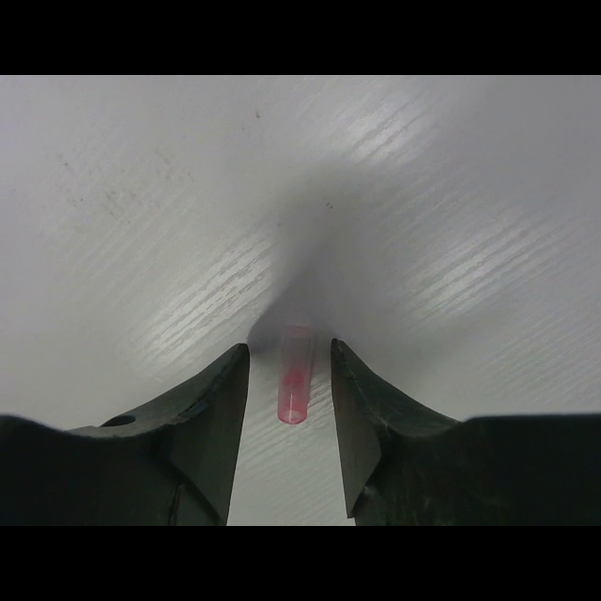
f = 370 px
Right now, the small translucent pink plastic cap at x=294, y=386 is 18mm from the gripper tips.
